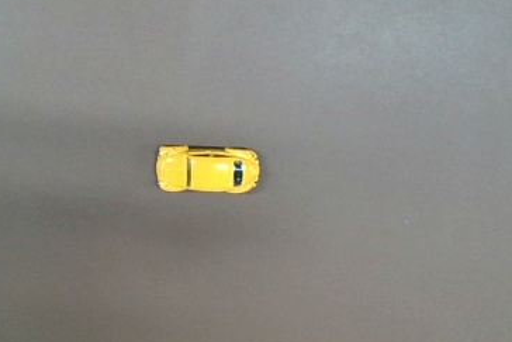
From the camera, how far is the yellow beetle car @ (186, 169)? Give it in centimeters. A rough figure will do. 53
Tell me the width of the yellow beetle car @ (186, 169) in the real world. Give it in centimeters. A rough figure will do. 4
how long is the thing, the yellow beetle car @ (186, 169)
Give it in centimeters. A rough figure will do. 10
